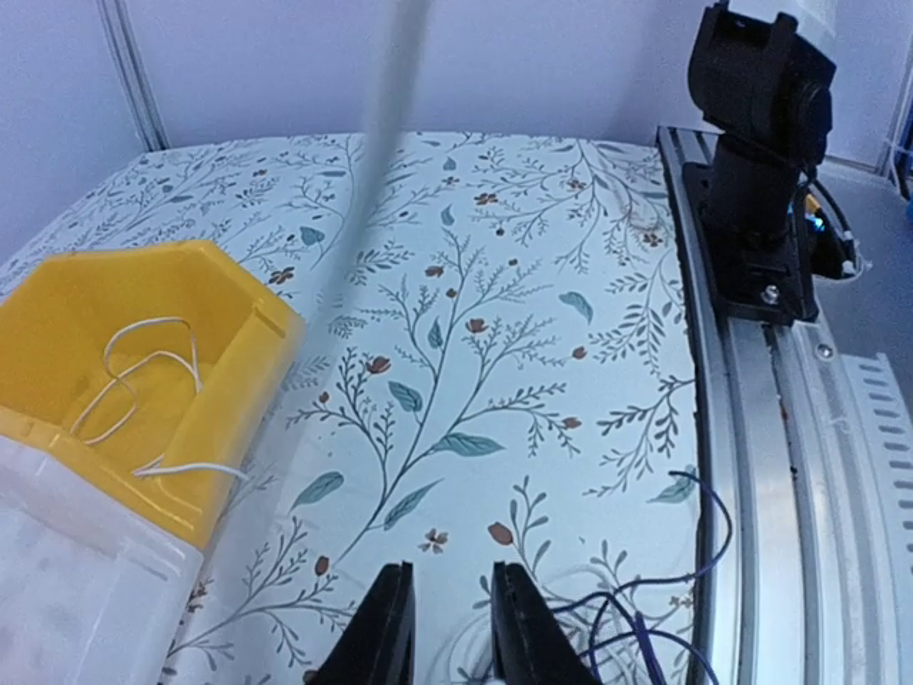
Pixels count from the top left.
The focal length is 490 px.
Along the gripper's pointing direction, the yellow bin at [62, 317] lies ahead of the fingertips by 0.150 m.
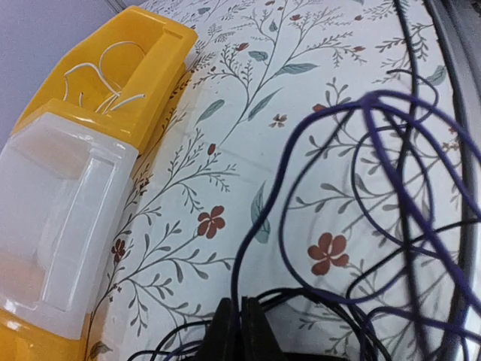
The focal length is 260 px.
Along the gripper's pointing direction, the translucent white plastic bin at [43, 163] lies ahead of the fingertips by 0.125 m.
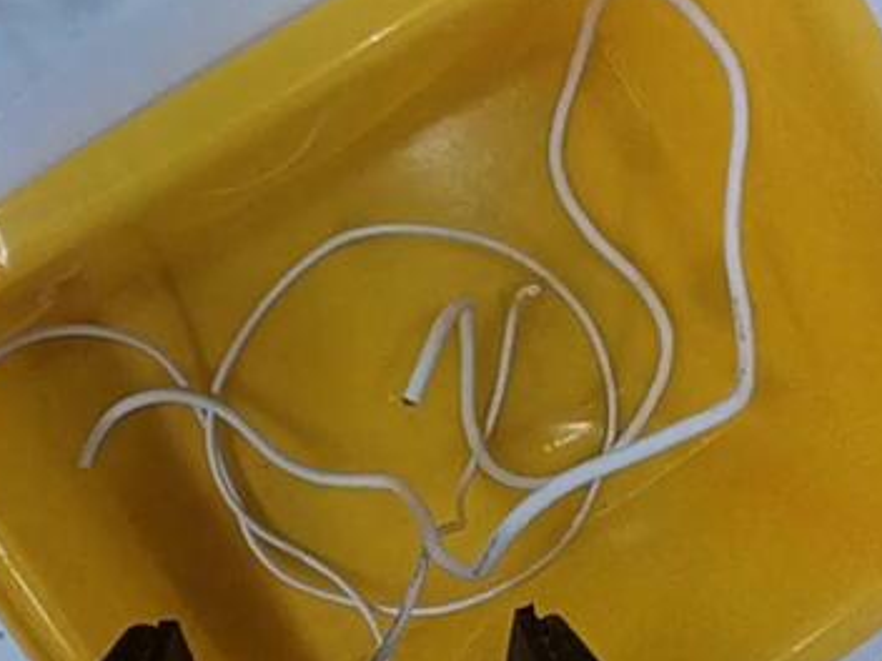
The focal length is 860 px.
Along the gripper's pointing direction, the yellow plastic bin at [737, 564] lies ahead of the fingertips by 0.026 m.
